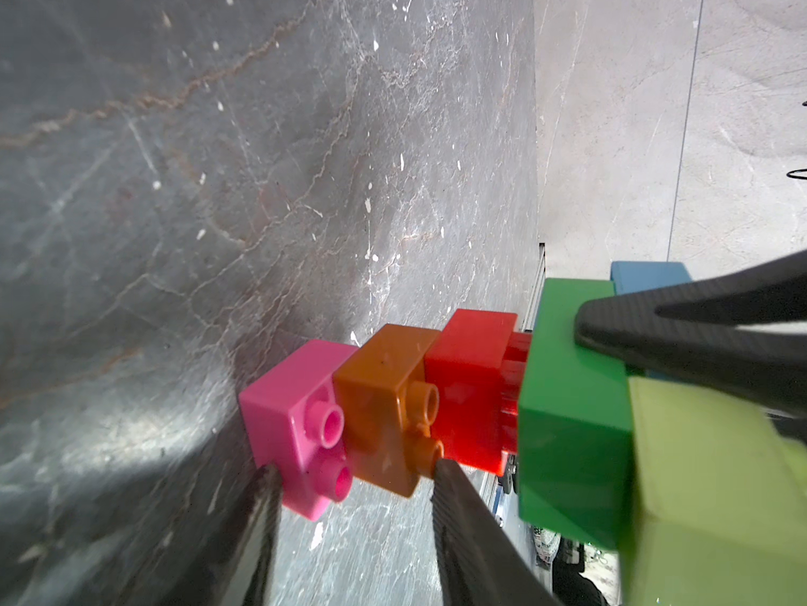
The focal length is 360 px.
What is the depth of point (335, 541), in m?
0.125
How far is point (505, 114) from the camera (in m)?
0.317
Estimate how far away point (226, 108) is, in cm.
8.0
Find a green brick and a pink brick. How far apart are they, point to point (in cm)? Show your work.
Green brick: at (572, 405), depth ≈ 6.7 cm
Pink brick: at (294, 419), depth ≈ 7.9 cm
Offset in the image plane ≈ 5.4 cm
Depth offset = 7.9 − 6.7 = 1.2 cm
Straight-line distance = √(offset in the image plane² + depth offset²) = √(5.4² + 1.2²) = 5.5 cm
